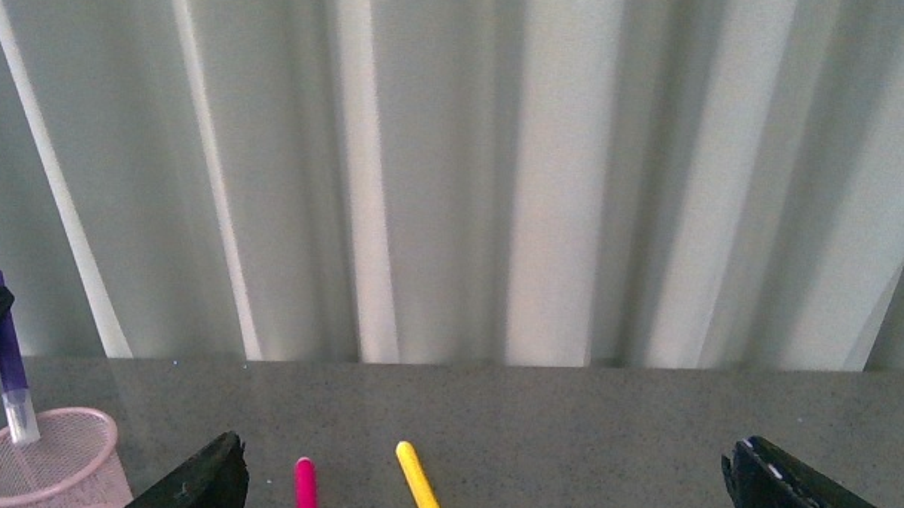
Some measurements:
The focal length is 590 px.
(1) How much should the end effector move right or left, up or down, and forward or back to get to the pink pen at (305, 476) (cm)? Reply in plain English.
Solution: Travel 11.2 centimetres left, 28.8 centimetres down and 28.4 centimetres forward.
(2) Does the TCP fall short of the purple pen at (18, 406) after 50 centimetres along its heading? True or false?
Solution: False
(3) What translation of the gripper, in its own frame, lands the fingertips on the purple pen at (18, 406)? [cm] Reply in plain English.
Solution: The TCP reaches the purple pen at (18, 406) after a tool-frame translation of 28.0 centimetres left, 17.2 centimetres down and 22.9 centimetres forward.
